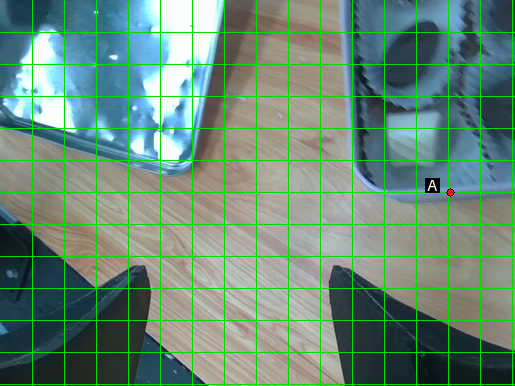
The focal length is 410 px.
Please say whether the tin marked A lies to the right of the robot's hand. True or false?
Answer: true
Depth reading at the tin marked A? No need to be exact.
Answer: 19 centimetres
